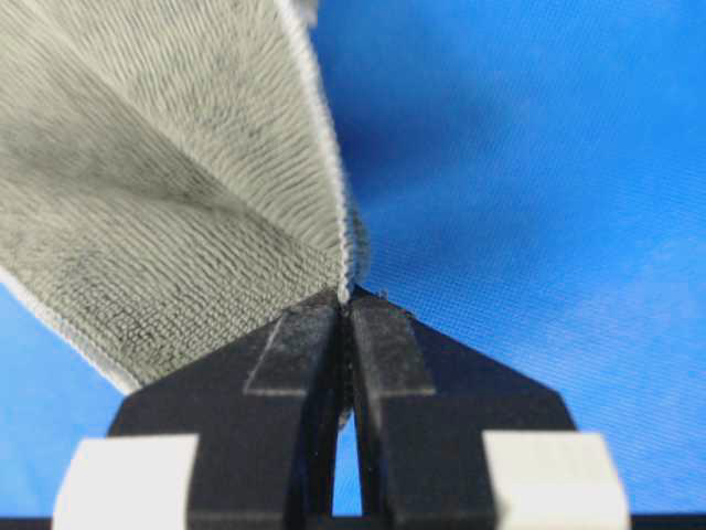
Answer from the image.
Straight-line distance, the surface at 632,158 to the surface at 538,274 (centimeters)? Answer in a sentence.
It's about 4.4 centimetres.
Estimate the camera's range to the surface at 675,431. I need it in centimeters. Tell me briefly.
Somewhere near 21.7 centimetres.
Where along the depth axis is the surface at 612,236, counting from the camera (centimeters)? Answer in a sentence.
That's 21.5 centimetres.
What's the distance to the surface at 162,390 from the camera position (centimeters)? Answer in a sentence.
That's 8.7 centimetres.
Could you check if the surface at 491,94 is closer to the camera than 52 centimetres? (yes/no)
Yes
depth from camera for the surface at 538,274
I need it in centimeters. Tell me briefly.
About 21.8 centimetres from the camera.
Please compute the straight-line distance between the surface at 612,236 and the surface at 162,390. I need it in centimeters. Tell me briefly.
About 16.6 centimetres.
